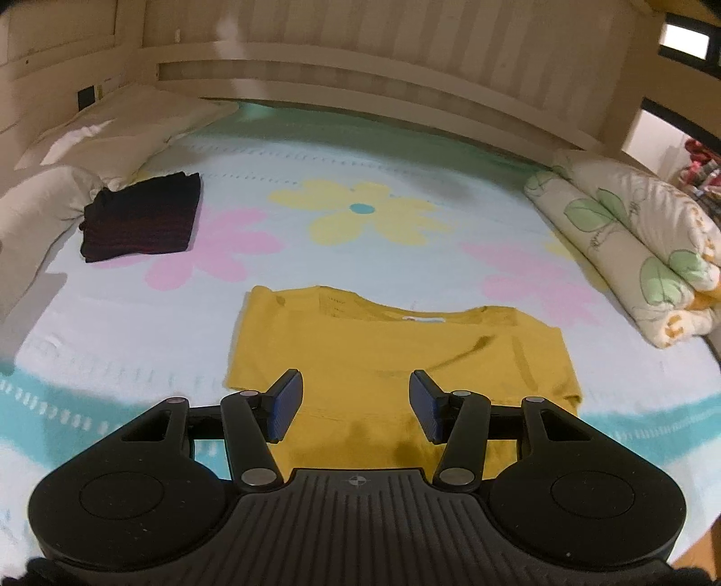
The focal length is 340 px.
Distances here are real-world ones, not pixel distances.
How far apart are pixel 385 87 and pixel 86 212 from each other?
89.3cm

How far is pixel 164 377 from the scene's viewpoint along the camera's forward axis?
0.296 metres

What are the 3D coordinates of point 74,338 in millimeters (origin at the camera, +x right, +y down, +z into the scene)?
(-343, 46, 291)

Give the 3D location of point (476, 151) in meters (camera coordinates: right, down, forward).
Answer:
(0.397, -0.495, 0.974)

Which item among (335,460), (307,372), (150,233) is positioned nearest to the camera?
(335,460)

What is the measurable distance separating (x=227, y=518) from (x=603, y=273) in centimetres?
78.8

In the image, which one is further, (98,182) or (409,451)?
(98,182)

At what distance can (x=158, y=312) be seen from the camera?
0.352 metres

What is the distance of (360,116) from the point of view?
965mm

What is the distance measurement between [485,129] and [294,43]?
0.679 metres

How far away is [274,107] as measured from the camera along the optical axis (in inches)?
36.27

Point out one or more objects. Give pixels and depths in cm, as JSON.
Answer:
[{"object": "rolled floral duvet", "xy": [639, 243], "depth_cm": 50.2}, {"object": "flowered bed sheet", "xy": [361, 211], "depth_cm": 58.9}, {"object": "wooden slatted bed rail", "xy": [361, 76], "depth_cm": 86.7}, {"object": "dark folded garment", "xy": [144, 217], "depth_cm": 45.0}, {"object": "mustard-yellow T-shirt", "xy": [396, 356], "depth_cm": 36.9}]

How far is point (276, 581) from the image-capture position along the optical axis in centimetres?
3.5

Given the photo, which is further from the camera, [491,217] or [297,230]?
[491,217]

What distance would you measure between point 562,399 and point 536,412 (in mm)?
352

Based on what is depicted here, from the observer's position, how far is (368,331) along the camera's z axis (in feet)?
1.280

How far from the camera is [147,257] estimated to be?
1.358ft

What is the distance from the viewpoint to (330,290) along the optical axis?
0.427m
